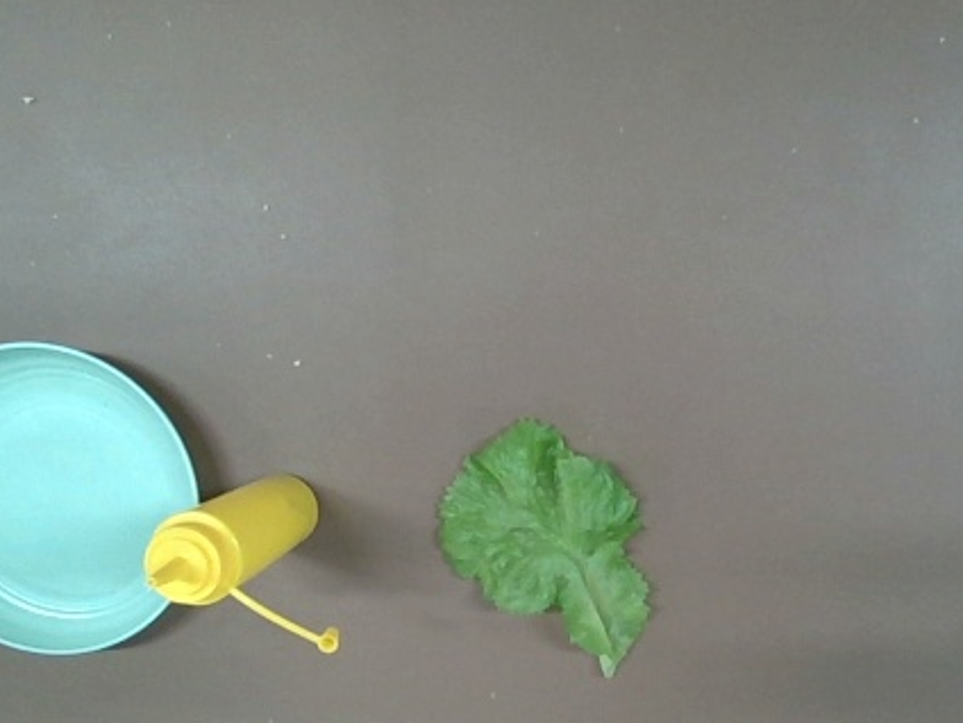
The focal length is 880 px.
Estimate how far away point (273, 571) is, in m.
0.572
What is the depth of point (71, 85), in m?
0.527
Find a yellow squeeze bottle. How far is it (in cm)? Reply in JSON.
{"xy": [214, 544], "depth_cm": 41.5}
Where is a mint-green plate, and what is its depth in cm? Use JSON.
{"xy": [39, 469], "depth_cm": 56.3}
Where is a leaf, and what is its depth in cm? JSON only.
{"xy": [539, 519], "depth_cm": 55.0}
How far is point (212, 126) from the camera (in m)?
0.528
